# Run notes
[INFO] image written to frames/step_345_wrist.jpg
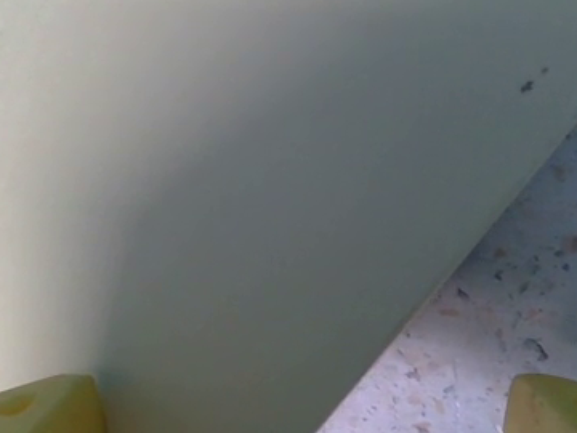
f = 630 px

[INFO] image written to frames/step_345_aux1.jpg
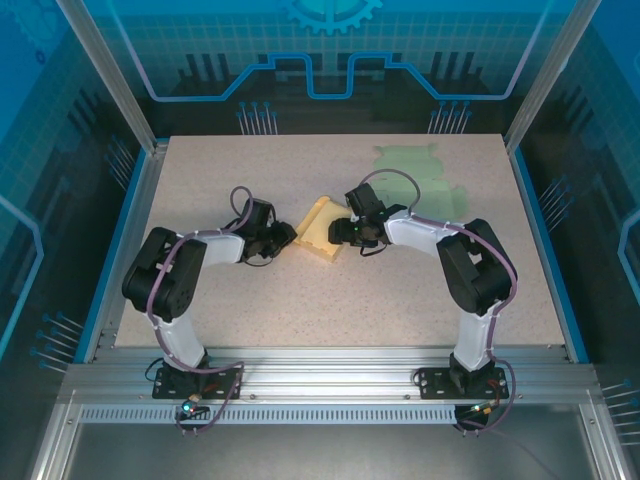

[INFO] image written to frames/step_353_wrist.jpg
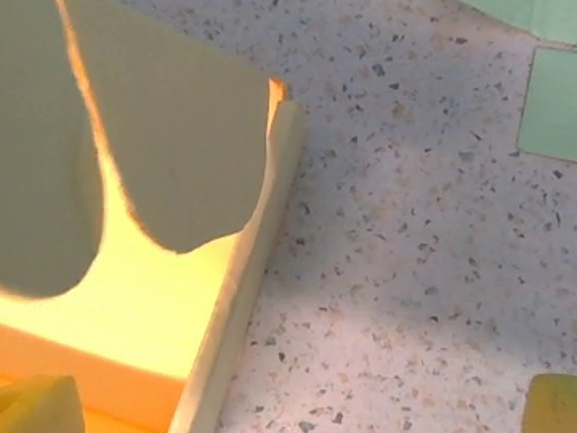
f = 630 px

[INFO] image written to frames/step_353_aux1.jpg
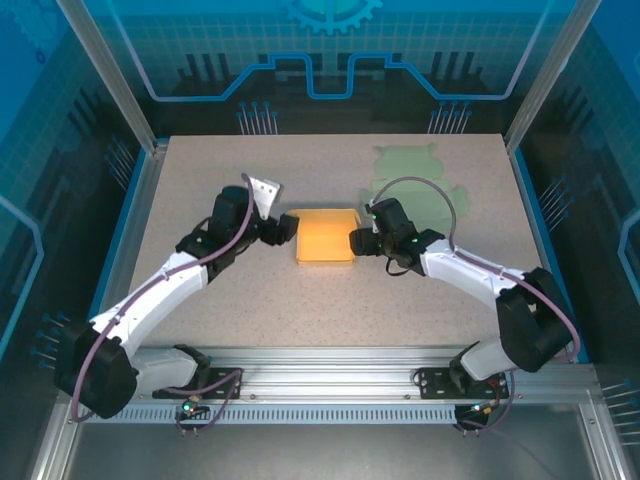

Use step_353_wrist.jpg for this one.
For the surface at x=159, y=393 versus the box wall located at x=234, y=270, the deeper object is the surface at x=159, y=393.
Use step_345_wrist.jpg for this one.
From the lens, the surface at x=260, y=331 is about 9.1 centimetres away.
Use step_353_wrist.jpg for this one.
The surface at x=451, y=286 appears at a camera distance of 18.9 centimetres.
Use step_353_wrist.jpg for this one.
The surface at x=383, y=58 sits 20.5 centimetres from the camera.
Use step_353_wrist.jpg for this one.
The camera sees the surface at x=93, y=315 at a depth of 20.5 centimetres.
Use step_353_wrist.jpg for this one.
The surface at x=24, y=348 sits 20.6 centimetres from the camera.
